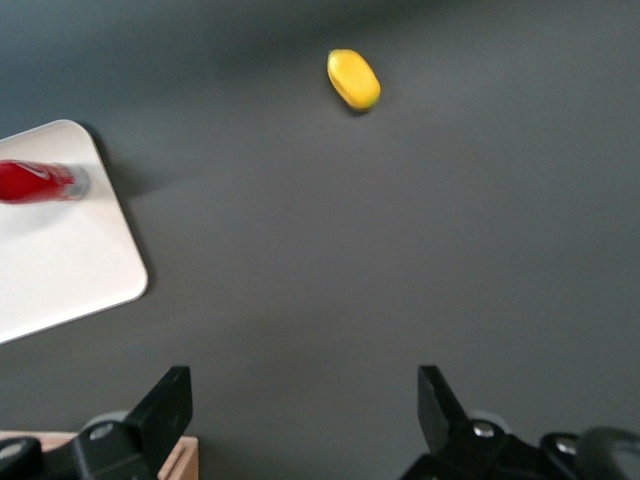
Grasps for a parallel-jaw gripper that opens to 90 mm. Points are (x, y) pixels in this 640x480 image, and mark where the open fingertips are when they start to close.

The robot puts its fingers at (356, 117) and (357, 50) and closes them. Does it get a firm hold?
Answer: Yes

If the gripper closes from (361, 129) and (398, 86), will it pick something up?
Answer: No

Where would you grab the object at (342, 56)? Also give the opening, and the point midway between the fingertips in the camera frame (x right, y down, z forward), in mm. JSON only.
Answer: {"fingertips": [[331, 99], [371, 63]], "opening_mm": 71, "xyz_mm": [37, -216, 522]}

